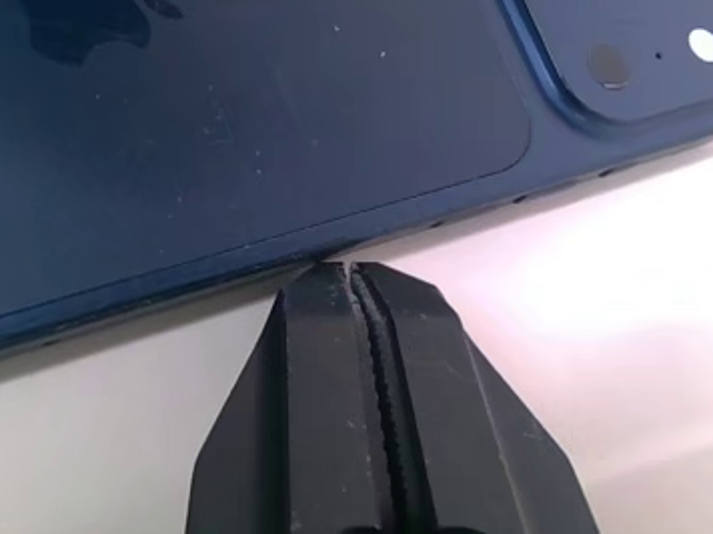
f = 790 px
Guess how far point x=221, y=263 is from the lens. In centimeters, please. ~9.4 cm
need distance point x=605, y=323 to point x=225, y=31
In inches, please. ~2.7 in
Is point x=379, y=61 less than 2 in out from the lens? no
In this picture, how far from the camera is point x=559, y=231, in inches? ~4.8 in
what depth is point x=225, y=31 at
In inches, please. ~4.0 in
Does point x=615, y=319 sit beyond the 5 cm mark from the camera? yes
